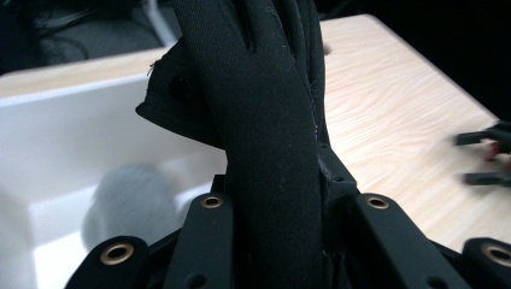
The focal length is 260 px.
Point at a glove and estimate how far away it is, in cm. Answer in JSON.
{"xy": [265, 121], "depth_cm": 7.0}
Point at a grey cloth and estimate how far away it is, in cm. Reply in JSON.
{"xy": [125, 199], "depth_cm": 30.3}
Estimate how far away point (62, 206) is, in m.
0.290
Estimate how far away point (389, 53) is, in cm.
60.6
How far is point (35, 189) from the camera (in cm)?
27.2
